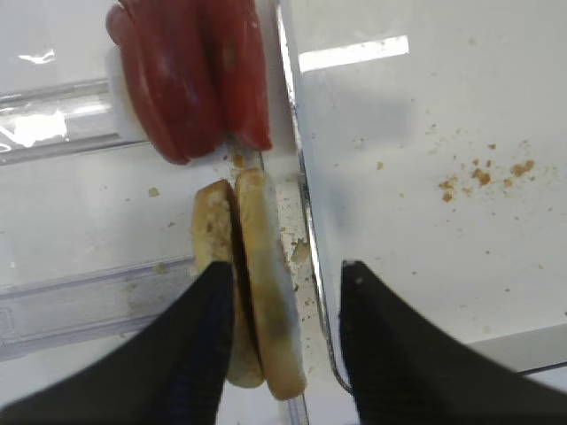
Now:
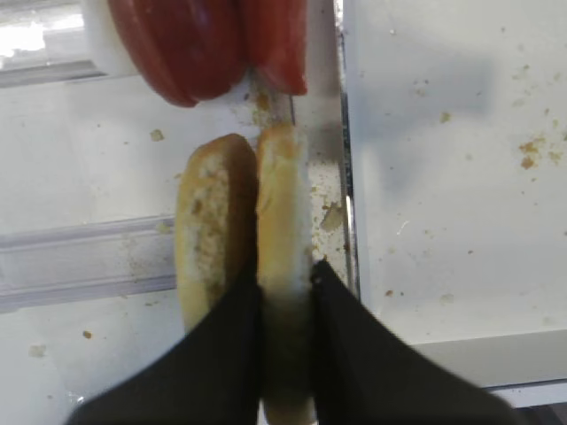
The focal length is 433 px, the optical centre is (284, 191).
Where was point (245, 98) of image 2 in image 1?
[225, 159]
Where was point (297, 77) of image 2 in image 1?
[264, 136]
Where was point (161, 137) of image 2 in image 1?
[157, 193]
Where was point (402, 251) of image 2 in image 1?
hidden
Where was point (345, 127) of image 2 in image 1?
[303, 173]
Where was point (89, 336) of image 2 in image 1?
hidden
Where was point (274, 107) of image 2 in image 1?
[247, 164]
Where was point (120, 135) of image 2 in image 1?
[123, 193]
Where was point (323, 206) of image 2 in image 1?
[292, 242]
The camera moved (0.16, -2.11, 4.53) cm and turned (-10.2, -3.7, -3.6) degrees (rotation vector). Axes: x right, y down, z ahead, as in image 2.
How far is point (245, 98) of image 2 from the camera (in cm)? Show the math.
Match in image 1: (225, 159)
Lens distortion: small
Without the rotation = (225, 159) rotated by (10.2, 3.7, 3.6) degrees = (257, 77)
Shift in y = 77 - 98 = -21 px
Pixels from centre = 77 - 191 = -114 px
Depth = (focal length · move down - pixels from centre · move ahead) / shift = (433 · (-2.11) - (-114) · 4.53) / (-21) = (-913.63 - (-516.42)) / (-21) = -397.21 / (-21) = 18.9 cm
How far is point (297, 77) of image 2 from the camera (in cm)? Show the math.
Match in image 1: (264, 136)
Lens distortion: small
Without the rotation = (264, 136) rotated by (10.2, 3.7, 3.6) degrees = (298, 55)
Shift in y = 55 - 77 = -22 px
Pixels from centre = 55 - 191 = -136 px
Depth = (focal length · move down - pixels from centre · move ahead) / shift = (433 · (-2.11) - (-136) · 4.53) / (-22) = (-913.63 - (-616.08)) / (-22) = -297.55 / (-22) = 13.5 cm
